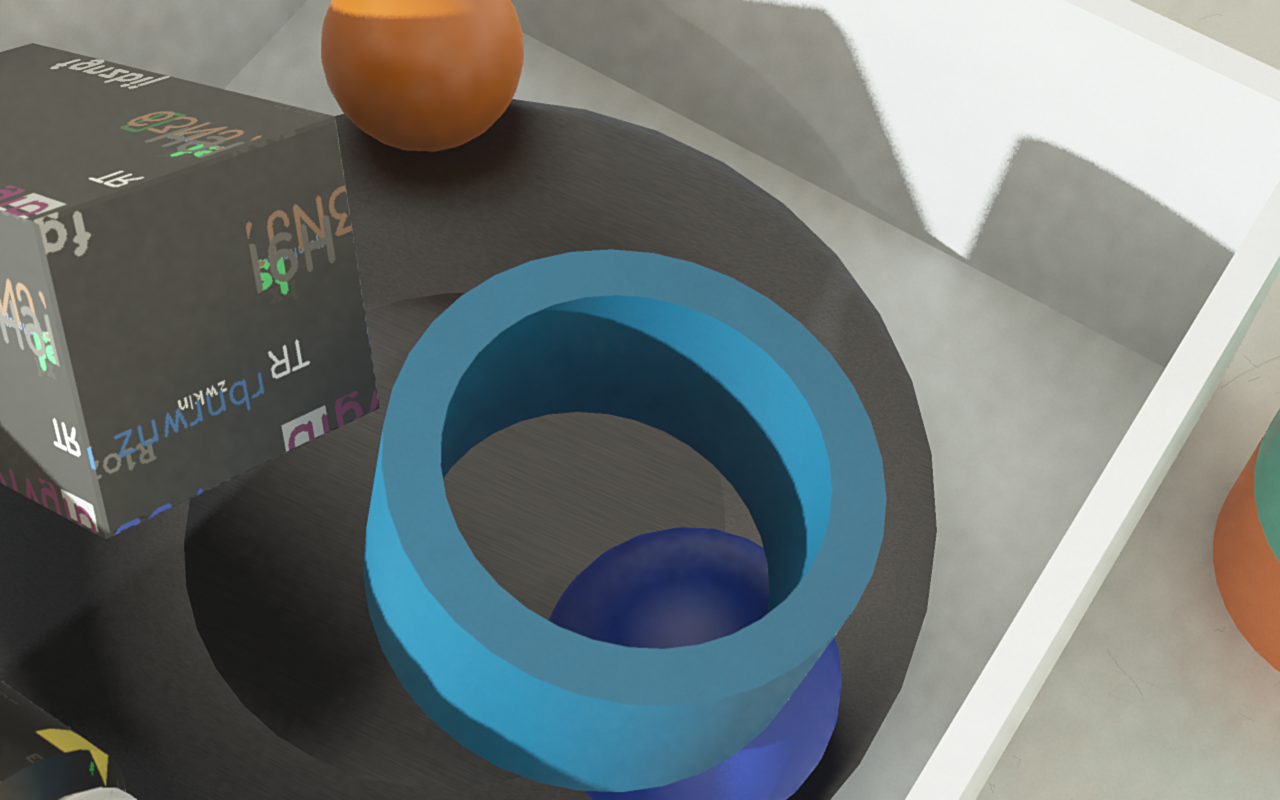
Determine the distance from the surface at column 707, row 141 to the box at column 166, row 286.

That's roughly 22.7 cm.

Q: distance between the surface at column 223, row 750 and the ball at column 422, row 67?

17.8 cm or so.

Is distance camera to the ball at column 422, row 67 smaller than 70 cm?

yes

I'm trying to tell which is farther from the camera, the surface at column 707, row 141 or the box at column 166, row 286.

The farther one is the surface at column 707, row 141.

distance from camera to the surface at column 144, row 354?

Around 36.4 cm.

